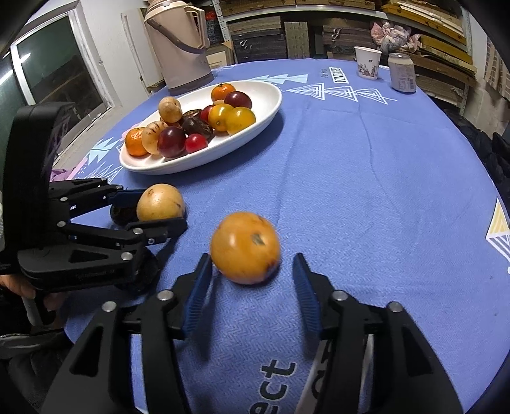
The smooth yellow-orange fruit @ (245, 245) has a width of four centimetres.
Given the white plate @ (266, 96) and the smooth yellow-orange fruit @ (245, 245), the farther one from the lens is the white plate.
